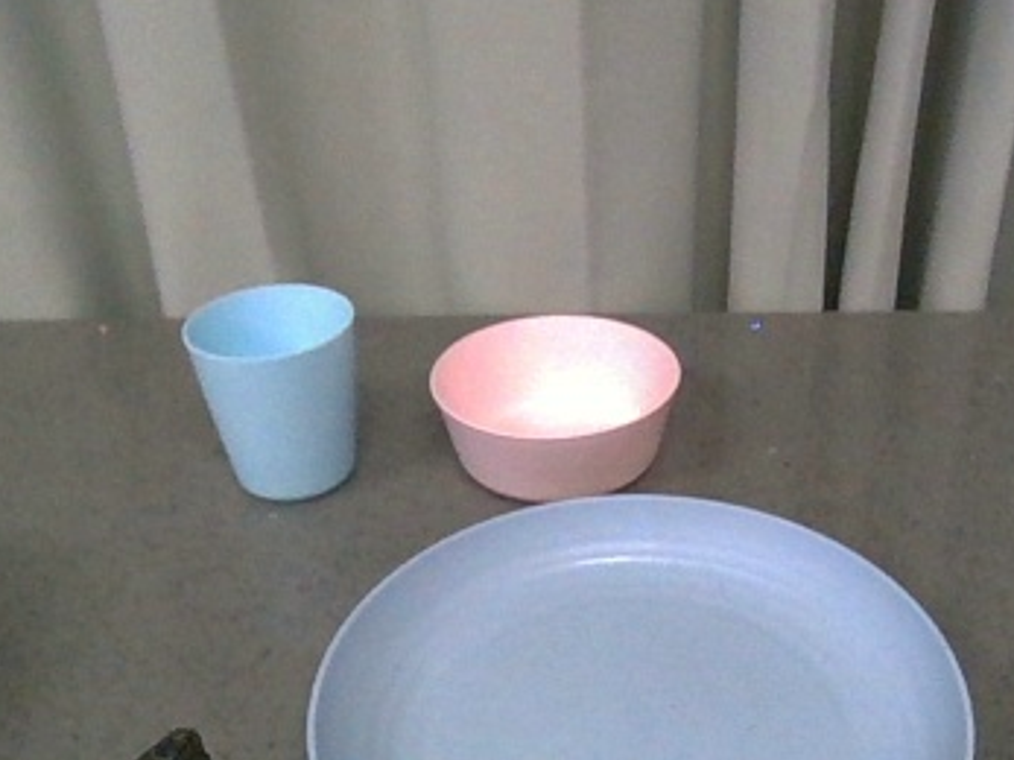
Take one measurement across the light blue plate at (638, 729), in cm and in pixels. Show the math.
True size ~ 21.5 cm
Opposite edges: (308, 739), (974, 739)
Size in the image = 974 - 308 = 666 px
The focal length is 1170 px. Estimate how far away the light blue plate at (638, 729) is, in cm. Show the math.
Distance = focal length * true size / size in the image = 1170 * 21.5 / 666 = 37.8 cm
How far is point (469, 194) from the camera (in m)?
0.670
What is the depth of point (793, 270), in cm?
68.7
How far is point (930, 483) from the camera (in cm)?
54.8
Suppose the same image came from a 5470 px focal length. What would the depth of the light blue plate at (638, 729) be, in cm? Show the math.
Distance = focal length * true size / size in the image = 5470 * 21.5 / 666 = 176.6 cm
